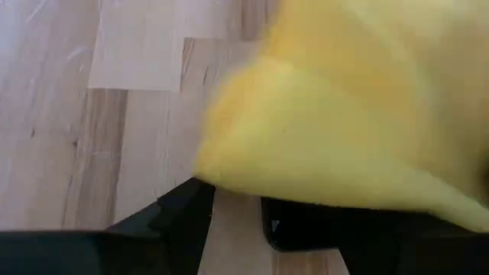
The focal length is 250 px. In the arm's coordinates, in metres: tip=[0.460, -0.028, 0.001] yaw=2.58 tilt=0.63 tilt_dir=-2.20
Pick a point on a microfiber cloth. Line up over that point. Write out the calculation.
Microfiber cloth: at (344, 130)
Where the gripper would land: (269, 183)
Gap right in the image ≈ 0.022 m
Gap up in the image ≈ 0.015 m
Image right, in the arm's axes = (cos(yaw), sin(yaw)) = (cos(2.58), sin(2.58)) = (-0.846, 0.533)
Image up, in the arm's axes = (-sin(yaw), cos(yaw)) = (-0.533, -0.846)
Move = gap right * image right + gap up * image up = 0.022 * (-0.846, 0.533) + 0.015 * (-0.533, -0.846) = (-0.027, -0.001) m
Target = tip + move = (0.460, -0.028) + (-0.027, -0.001) = (0.433, -0.029) m
Length of the move = sqrt((-0.027)^2 + (-0.001)^2) = 0.027 m
Lined up before moving (within 0.02 m)? 0.027 >= 0.02, so no
